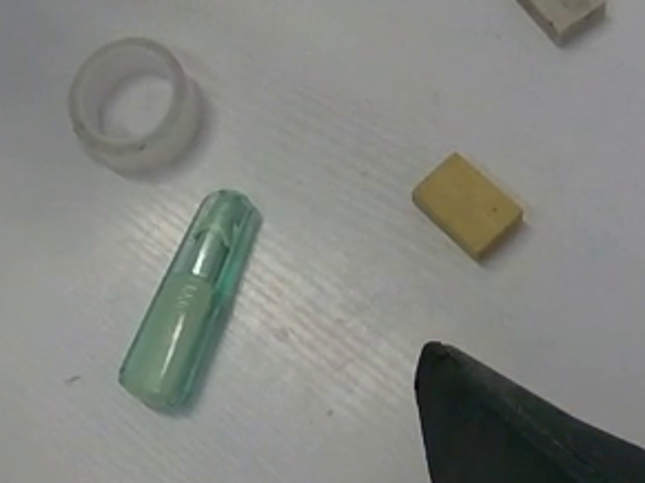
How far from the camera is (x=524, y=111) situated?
32.7cm

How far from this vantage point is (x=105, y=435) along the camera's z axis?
315 millimetres

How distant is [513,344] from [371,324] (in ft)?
0.16

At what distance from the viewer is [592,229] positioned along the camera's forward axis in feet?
1.02

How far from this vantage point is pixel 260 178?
336 millimetres

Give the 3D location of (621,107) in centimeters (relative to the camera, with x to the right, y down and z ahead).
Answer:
(10.3, -4.7, 32.2)

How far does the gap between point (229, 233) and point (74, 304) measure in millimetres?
69

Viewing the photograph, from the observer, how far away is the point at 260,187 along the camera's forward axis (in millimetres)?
335

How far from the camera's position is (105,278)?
0.33m

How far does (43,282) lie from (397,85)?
0.520 ft

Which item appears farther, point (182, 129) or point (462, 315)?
point (182, 129)

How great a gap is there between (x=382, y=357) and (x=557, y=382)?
0.188 feet

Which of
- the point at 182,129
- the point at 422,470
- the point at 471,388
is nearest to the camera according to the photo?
the point at 471,388

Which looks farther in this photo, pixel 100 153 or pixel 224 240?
pixel 100 153

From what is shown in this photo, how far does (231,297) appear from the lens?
32.3 cm

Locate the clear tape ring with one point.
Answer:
(136, 105)

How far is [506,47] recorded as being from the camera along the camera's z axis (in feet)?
1.10

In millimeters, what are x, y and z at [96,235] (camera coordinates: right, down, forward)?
(-90, -2, 339)
